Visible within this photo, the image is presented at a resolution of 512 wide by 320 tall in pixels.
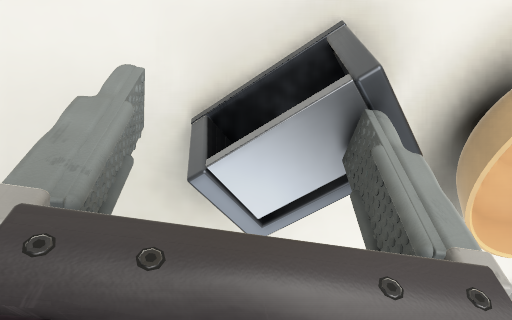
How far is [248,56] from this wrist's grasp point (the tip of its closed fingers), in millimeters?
53

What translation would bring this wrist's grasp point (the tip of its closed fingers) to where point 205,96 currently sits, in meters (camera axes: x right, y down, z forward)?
(-0.027, -0.018, 0.051)

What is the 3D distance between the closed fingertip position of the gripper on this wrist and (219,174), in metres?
0.034

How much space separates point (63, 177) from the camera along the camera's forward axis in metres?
0.085

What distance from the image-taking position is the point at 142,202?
25.0cm

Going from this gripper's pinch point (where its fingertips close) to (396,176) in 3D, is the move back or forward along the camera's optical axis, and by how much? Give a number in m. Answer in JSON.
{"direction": "back", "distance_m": 0.038}

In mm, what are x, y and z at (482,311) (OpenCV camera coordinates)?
(41, 28, 65)

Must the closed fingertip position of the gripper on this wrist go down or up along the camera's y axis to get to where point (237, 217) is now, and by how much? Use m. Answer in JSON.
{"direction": "down", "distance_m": 0.048}

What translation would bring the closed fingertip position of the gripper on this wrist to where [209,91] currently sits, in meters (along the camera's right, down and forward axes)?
(-0.025, -0.021, 0.049)

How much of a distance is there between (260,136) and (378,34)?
9.0 cm

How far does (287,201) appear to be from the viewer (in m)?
0.184

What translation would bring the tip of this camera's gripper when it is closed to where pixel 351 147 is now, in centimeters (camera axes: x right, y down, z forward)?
(4.3, 1.3, 0.2)

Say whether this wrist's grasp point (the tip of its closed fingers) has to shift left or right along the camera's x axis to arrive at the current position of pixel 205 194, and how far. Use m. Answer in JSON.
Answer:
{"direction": "left", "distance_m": 0.023}

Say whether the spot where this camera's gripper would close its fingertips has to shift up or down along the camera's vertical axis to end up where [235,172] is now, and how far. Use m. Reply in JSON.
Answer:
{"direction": "down", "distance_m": 0.024}

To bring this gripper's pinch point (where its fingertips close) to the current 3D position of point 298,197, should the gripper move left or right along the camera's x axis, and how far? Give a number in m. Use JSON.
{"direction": "right", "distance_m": 0.023}

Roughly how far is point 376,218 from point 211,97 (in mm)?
119

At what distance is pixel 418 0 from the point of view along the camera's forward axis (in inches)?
7.11

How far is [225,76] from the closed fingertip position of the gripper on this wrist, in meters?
0.054

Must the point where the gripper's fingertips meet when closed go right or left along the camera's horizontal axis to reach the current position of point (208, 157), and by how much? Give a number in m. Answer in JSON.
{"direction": "left", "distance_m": 0.022}

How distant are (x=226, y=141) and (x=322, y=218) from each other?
0.112 meters
